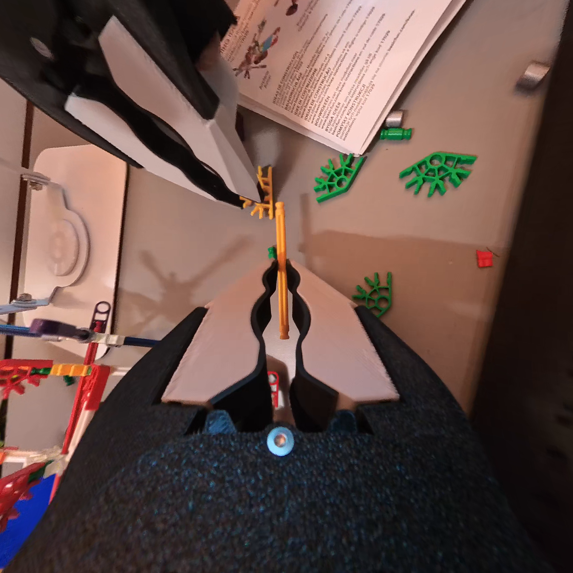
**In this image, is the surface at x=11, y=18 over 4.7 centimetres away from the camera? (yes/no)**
yes

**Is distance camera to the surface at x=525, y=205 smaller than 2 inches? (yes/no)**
no

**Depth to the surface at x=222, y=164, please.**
13.3 centimetres

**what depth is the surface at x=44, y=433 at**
29.8 centimetres

